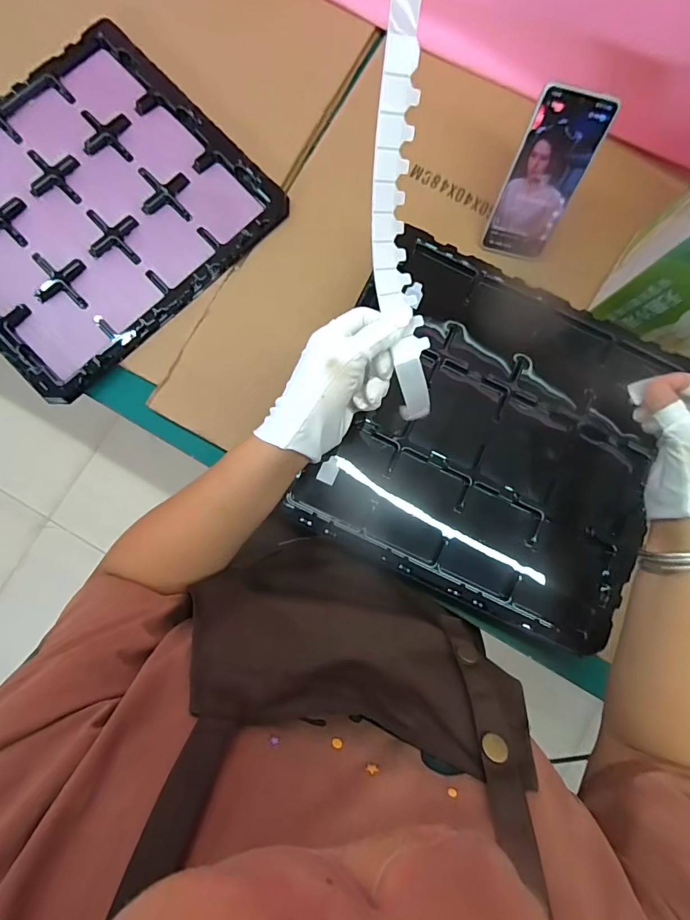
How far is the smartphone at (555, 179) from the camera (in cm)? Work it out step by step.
Opposite edges: (584, 90), (516, 257)
True size across the view ≈ 20.3 cm
Apparent size = √((584 - 516)² + (257 - 90)²) = 180 px
Focal length ≈ 440 px
Distance = focal length × true size / apparent size = 440 × 20.3 / 180 = 49.6 cm
